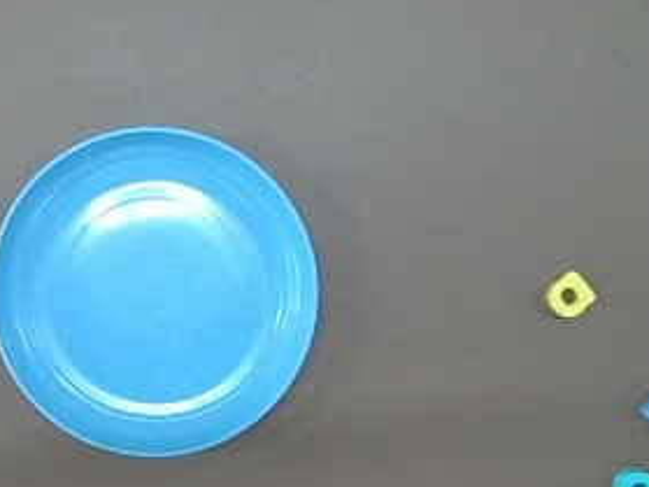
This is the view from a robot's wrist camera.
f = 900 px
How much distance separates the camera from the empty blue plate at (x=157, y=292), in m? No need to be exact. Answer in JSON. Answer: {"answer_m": 0.55}
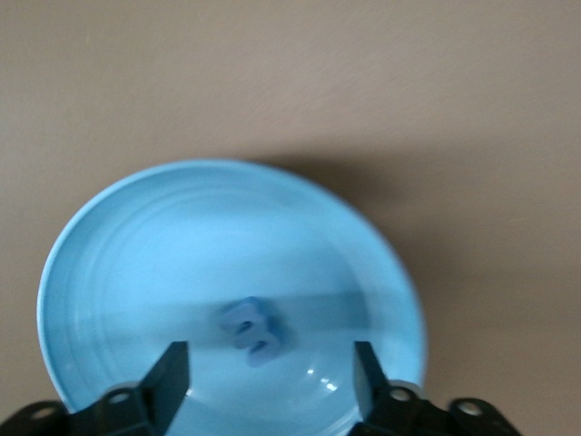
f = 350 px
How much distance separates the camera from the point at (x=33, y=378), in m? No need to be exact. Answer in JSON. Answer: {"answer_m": 0.22}
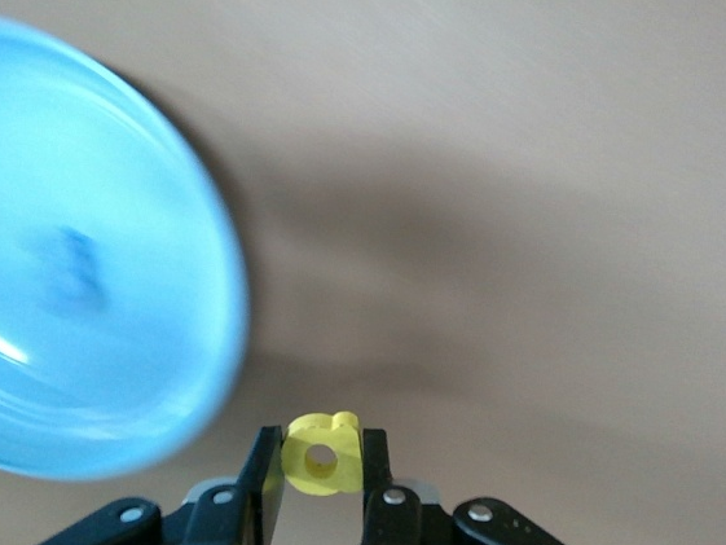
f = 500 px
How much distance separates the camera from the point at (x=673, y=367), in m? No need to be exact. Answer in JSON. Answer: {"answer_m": 0.22}
